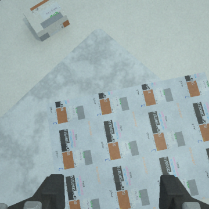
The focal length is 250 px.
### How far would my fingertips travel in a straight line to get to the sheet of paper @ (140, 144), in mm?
Estimated at 301 millimeters.

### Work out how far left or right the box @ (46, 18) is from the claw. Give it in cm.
Just about 12.3 centimeters to the left.

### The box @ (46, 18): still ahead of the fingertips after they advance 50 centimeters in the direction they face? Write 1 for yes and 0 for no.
0

